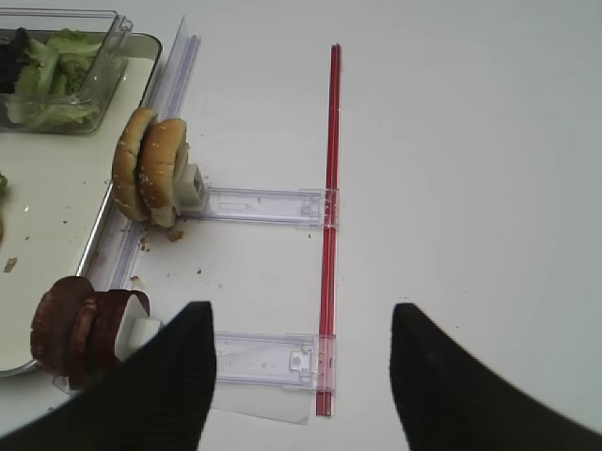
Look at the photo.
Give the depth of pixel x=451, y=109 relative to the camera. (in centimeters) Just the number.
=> 47.6
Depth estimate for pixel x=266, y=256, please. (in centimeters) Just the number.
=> 37.6
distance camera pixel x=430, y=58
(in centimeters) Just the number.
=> 52.2
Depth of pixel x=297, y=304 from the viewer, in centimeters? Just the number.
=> 35.2
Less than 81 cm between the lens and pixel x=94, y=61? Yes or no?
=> yes
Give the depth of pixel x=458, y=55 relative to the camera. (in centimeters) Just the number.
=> 52.6
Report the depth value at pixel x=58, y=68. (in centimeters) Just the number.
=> 46.0
